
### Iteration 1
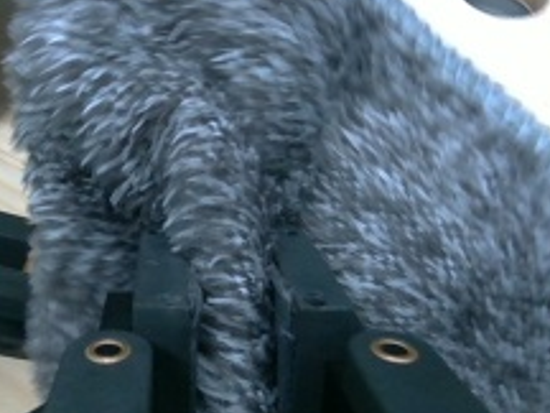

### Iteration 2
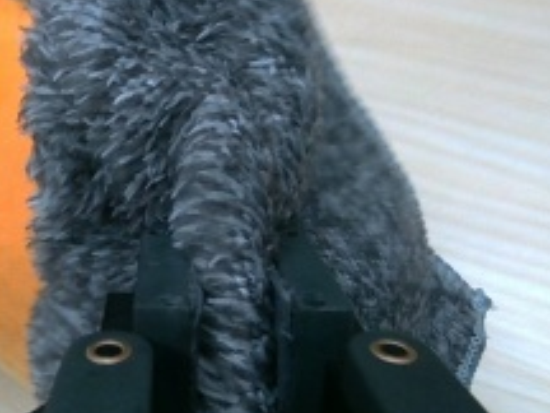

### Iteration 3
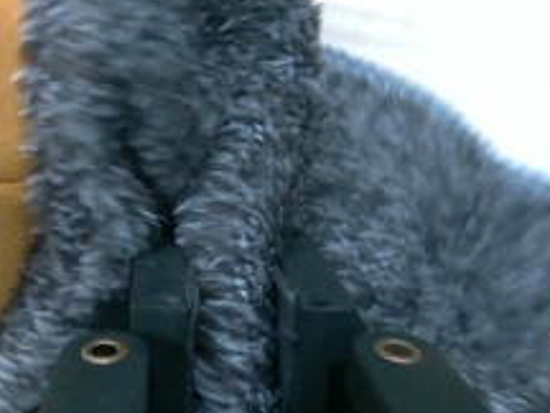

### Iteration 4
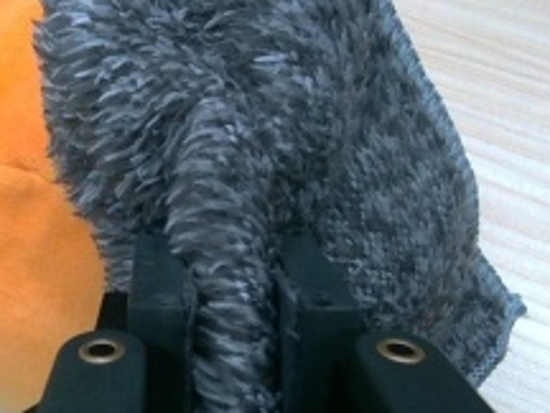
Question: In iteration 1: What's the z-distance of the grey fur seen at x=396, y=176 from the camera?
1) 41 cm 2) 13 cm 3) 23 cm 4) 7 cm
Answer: 2)


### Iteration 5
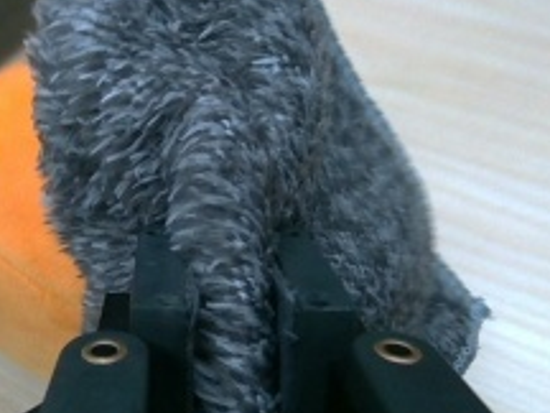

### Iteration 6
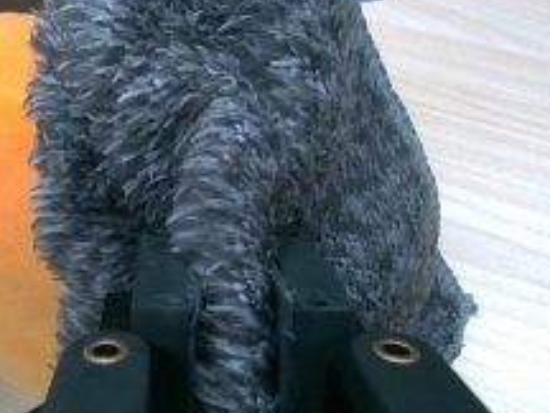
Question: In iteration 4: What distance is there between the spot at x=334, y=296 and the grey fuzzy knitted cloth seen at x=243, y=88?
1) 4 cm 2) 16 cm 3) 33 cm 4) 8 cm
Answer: 1)

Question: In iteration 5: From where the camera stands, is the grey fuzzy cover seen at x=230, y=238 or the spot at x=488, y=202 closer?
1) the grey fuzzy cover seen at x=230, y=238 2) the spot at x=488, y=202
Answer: 1)

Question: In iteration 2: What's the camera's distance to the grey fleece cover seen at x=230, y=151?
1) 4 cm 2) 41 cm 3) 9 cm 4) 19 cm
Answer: 3)

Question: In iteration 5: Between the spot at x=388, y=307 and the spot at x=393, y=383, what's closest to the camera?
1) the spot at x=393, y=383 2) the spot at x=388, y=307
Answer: 1)

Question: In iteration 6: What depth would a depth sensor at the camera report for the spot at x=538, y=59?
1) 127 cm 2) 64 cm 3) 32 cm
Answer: 3)

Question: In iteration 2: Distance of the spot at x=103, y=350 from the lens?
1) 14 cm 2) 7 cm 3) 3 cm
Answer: 2)

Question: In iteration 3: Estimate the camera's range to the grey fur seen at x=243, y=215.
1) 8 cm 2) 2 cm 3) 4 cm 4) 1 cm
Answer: 1)

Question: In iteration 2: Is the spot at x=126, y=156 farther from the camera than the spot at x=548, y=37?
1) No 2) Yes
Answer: 1)

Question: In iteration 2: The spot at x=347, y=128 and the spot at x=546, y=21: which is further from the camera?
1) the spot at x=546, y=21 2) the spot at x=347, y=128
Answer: 1)

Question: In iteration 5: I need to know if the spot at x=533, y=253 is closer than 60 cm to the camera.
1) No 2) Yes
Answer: 2)

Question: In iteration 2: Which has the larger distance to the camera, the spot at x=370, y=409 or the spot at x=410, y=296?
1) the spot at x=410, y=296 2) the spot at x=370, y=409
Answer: 1)

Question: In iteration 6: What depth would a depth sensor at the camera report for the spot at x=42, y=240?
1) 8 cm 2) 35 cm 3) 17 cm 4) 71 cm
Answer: 1)

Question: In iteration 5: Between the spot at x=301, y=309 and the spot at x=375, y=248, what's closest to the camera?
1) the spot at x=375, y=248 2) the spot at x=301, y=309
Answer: 2)

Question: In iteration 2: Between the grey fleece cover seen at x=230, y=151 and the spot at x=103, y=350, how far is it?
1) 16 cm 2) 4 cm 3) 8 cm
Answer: 2)

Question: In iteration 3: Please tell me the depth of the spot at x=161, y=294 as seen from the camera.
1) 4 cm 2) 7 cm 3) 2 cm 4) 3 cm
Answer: 2)

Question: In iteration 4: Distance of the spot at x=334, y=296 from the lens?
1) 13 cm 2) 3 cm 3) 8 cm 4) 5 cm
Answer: 3)

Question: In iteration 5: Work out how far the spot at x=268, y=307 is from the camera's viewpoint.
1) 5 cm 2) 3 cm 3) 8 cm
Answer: 3)

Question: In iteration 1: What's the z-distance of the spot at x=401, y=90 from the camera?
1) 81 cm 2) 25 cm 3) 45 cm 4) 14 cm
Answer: 4)

